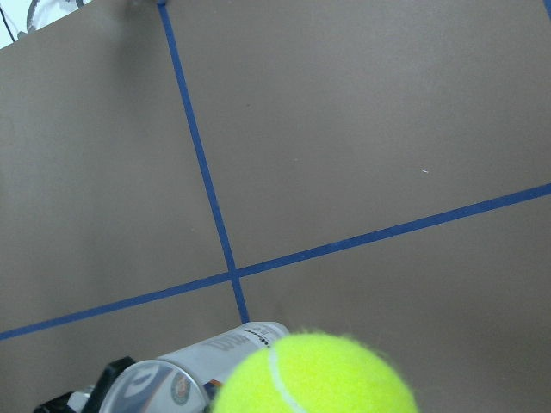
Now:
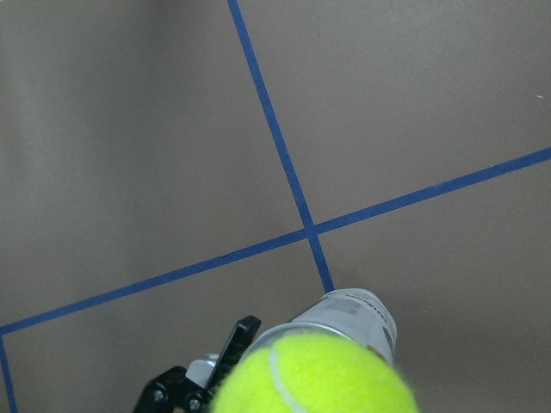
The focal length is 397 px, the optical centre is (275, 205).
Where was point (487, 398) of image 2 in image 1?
out of view
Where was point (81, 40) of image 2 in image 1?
[86, 99]
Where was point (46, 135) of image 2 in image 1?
[57, 179]
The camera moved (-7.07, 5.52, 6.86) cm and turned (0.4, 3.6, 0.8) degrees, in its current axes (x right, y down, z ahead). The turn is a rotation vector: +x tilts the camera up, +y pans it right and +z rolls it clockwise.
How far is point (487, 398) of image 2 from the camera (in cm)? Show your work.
Same point in image 1: out of view, so can't triangulate
Depth by eye ≈ 35.2 cm
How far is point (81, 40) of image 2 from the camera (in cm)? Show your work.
Same point in image 1: (86, 99)
Lens distortion: small
With the camera's turn undone = (86, 99) rotated by (-0.4, -3.6, -0.8) degrees = (53, 101)
Shift in y = 101 - 40 = 61 px
Pixels from centre = 101 - 205 = -104 px
Depth = (focal length · move down - pixels from centre · move ahead) / shift = (397 · 5.52 - (-104) · 6.86) / 61 = (2191.44 - (-713.44)) / 61 = 2904.88 / 61 = 47.6 cm
